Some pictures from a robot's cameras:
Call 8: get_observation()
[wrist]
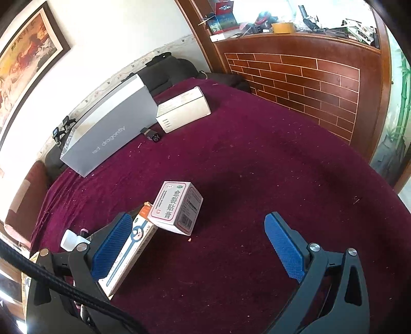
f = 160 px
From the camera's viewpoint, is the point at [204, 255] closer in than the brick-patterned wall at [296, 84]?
Yes
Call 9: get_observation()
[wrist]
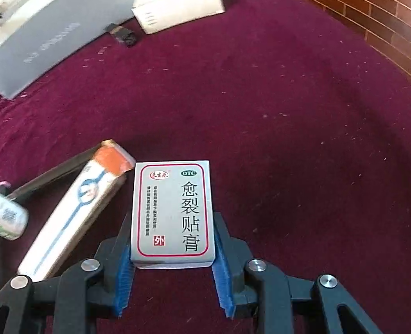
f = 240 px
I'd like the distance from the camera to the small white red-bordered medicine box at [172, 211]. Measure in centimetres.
9.4 centimeters
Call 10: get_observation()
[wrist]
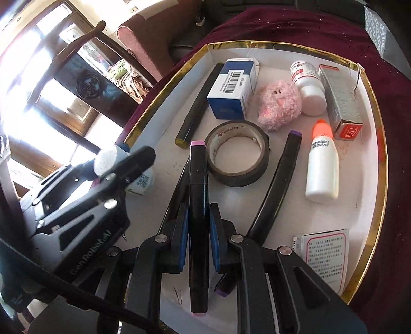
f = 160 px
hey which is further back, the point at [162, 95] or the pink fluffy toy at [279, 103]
The point at [162, 95]
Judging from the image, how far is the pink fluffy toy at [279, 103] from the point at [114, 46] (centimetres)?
62.1 centimeters
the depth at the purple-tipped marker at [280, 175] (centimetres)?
10.9 centimeters
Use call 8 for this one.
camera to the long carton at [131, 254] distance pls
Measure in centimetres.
13.9 centimeters
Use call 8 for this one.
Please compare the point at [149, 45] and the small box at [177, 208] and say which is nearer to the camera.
The small box at [177, 208]
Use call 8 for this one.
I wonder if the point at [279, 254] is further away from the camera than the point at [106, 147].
No
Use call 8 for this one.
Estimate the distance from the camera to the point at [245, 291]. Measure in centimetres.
9.5 centimeters
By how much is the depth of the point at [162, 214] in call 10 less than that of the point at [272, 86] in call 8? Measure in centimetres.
59.9 centimeters
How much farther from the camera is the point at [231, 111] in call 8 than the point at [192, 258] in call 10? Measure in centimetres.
16.7 centimeters
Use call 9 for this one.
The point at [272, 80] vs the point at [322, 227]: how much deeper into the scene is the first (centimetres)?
5.5 centimeters
